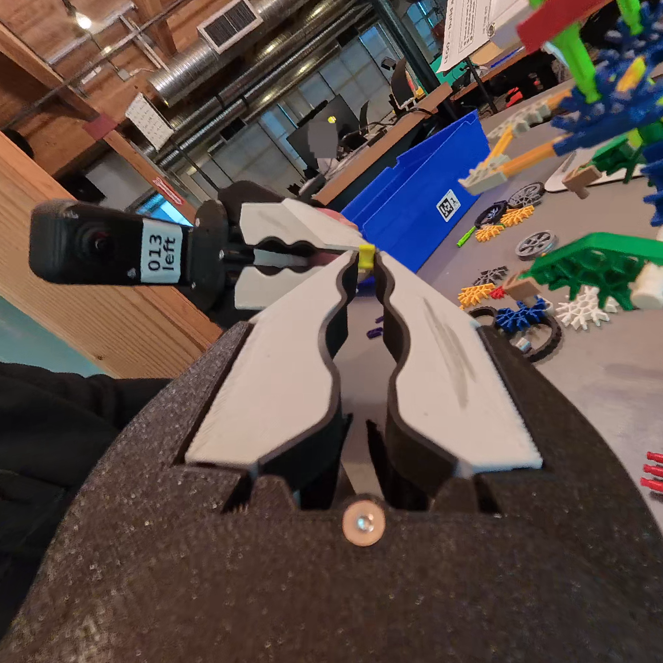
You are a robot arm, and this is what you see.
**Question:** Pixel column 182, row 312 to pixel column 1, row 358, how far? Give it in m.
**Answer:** about 2.36 m

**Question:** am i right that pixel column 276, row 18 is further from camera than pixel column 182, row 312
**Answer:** yes

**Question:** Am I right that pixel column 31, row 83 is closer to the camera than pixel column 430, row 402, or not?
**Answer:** no

